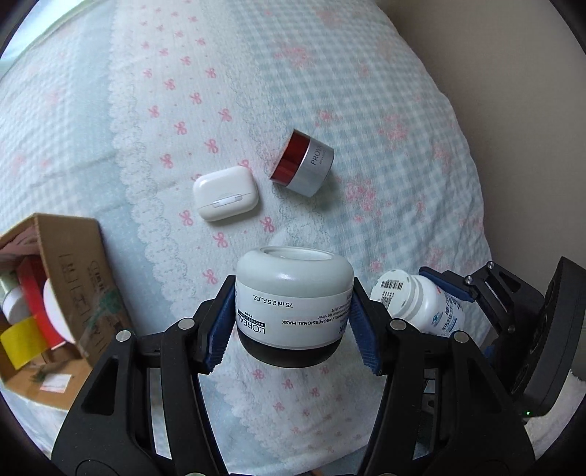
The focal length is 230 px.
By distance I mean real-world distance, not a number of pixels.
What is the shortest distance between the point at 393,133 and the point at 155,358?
0.316 meters

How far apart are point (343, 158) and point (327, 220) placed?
0.072m

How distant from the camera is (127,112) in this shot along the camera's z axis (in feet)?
0.578

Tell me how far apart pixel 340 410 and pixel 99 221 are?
0.378m

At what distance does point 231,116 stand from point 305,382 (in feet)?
1.019

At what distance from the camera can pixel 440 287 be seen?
0.163m

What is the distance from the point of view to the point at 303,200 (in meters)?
0.229

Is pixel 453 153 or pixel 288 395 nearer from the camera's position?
pixel 288 395

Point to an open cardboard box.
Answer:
(79, 278)

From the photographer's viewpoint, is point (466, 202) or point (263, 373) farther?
point (466, 202)

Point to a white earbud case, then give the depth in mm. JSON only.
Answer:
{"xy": [225, 197], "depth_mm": 194}

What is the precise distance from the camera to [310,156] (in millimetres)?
182

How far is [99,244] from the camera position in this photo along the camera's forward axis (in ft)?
0.541

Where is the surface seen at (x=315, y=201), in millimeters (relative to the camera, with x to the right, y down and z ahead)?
(24, -23, 232)

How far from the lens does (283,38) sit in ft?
0.731

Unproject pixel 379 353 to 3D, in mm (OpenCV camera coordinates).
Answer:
(31, 46, 66)

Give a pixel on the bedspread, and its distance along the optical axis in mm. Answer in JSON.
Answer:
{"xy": [329, 73], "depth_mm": 238}

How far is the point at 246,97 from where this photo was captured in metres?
0.213

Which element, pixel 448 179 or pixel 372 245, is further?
pixel 448 179

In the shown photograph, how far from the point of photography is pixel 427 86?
29.2 centimetres
